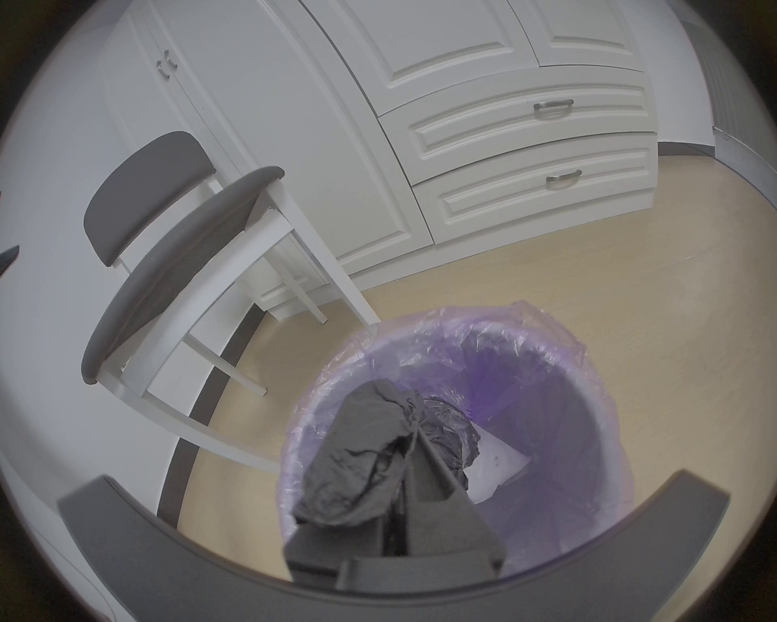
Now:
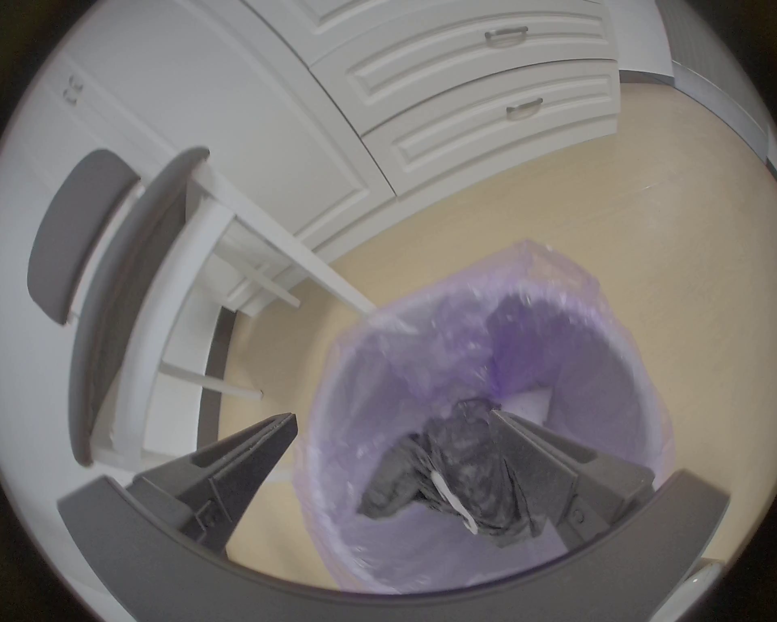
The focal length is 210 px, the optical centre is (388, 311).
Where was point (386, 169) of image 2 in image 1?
[429, 219]
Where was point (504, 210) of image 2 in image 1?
[530, 274]
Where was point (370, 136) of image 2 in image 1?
[420, 187]
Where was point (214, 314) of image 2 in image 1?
[245, 308]
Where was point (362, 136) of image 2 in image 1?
[413, 186]
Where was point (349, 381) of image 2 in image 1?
[348, 383]
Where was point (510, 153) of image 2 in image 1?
[546, 220]
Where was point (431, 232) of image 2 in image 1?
[459, 282]
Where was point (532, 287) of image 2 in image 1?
[513, 332]
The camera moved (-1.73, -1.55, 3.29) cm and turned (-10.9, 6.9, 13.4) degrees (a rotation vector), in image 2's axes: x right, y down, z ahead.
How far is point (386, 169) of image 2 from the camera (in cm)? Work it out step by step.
Match in image 1: (429, 219)
Lens distortion: too large to triangulate
Depth ~ 45.6 cm
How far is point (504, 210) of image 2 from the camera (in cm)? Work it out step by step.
Match in image 1: (530, 274)
Lens distortion: too large to triangulate
Depth ~ 43.4 cm
